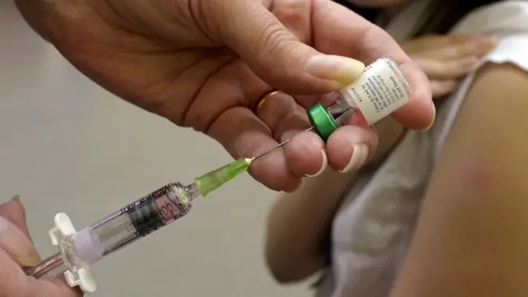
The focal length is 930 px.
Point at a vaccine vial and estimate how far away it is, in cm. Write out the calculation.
Position in the image: (364, 99)
Edge pixels: (314, 127), (404, 76)
Size in pixels = √((404 − 314)² + (127 − 76)²) = 103 px
Actual size ≈ 3.8 cm
Distance from the camera = focal length × actual size / size in pixels = 930 × 3.8 / 103 = 34.3 cm
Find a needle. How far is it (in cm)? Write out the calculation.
Position in the image: (276, 146)
Edge pixels: (251, 160), (313, 127)
Size in pixels = √((313 − 251)² + (160 − 127)²) = 70 px
Actual size ≈ 2.8 cm
Distance from the camera = focal length × actual size / size in pixels = 930 × 2.8 / 70 = 37.2 cm
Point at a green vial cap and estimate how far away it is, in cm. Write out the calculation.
Position in the image: (322, 121)
Edge pixels: (313, 106), (330, 134)
Size in pixels = √((330 − 313)² + (134 − 106)²) = 33 px
Actual size ≈ 1.3 cm
Distance from the camera = focal length × actual size / size in pixels = 930 × 1.3 / 33 = 36.6 cm
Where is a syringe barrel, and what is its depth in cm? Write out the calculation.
Position in the image: (133, 222)
Edge pixels: (77, 252), (192, 191)
Size in pixels = √((192 − 77)² + (252 − 191)²) = 130 px
Actual size ≈ 5.0 cm
Distance from the camera = focal length × actual size / size in pixels = 930 × 5.0 / 130 = 35.8 cm
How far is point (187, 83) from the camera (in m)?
0.434
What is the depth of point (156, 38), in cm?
43.7
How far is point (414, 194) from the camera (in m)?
0.458
